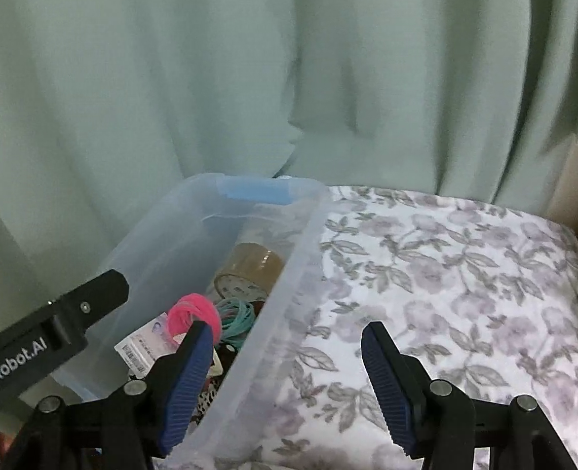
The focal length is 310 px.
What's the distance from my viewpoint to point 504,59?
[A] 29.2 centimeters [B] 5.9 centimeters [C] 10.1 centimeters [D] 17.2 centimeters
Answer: [A] 29.2 centimeters
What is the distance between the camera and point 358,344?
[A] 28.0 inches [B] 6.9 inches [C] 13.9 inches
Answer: [C] 13.9 inches
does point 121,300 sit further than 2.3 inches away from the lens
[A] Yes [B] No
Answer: [A] Yes
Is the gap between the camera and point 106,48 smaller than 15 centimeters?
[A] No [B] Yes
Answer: [A] No
